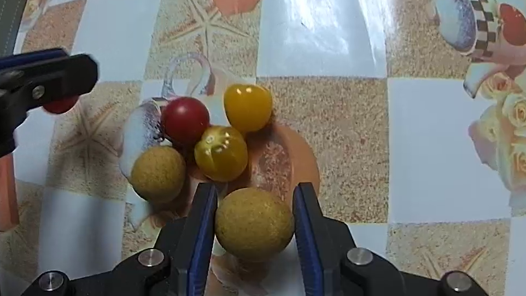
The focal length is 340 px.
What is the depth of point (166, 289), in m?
0.07
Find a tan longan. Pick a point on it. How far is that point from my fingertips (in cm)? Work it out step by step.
Where the fingertips would meet: pixel (255, 201), depth ≈ 12.9 cm
Tan longan: pixel (255, 224), depth ≈ 10.8 cm
Forward = object depth - fingertip depth = 10.8 - 12.9 = -2.1 cm
Right of the fingertips ≈ 0.0 cm
Down from the fingertips ≈ 0.2 cm
Straight-line distance = sqrt(forward^2 + right^2 + down^2) = sqrt((-2.1)^2 + 0.0^2 + 0.2^2) = 2.1 cm
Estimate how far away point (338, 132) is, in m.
0.15
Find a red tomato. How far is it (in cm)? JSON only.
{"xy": [185, 120], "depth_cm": 14.4}
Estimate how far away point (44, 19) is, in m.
0.22
